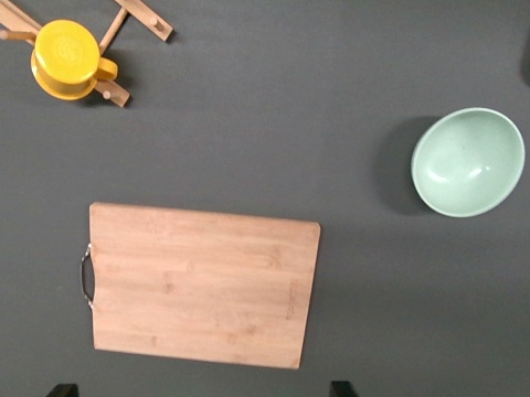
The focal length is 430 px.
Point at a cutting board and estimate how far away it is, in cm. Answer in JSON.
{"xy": [211, 287], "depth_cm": 64.2}
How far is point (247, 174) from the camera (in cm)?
59.8
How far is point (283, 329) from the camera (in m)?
0.66
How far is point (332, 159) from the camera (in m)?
0.59
